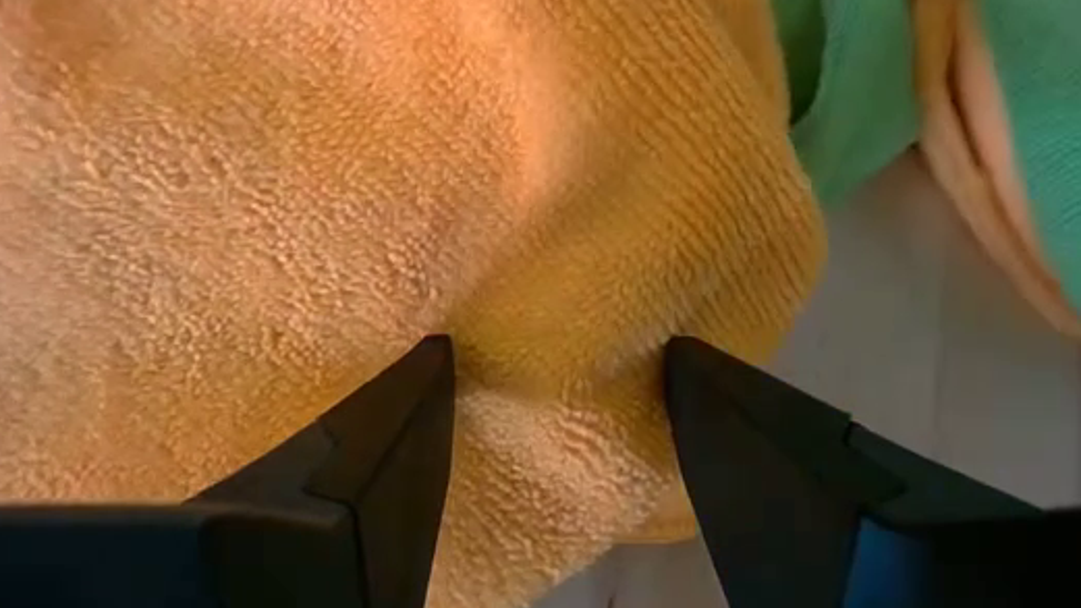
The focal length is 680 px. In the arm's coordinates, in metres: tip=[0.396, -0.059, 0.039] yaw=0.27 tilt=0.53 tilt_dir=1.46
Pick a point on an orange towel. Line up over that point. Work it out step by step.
Orange towel: at (312, 179)
Going straight down, the gripper lands at: (564, 364)
Offset right in the image ≈ -0.040 m
Offset up in the image ≈ 0.027 m
Image right, in the arm's axes = (cos(yaw), sin(yaw)) = (cos(0.27), sin(0.27)) = (0.964, 0.267)
Image up, in the arm's axes = (-sin(yaw), cos(yaw)) = (-0.267, 0.964)
Move = offset right × image right + offset up × image up = -0.040 × (0.964, 0.267) + 0.027 × (-0.267, 0.964) = (-0.046, 0.015) m
Target = tip + move = (0.396, -0.059) + (-0.046, 0.015) = (0.350, -0.044) m
Length of the move = √((-0.046)² + 0.015²) = 0.048 m
Lined up before moving (within 0.02 m)? 0.048 ≥ 0.02, so no
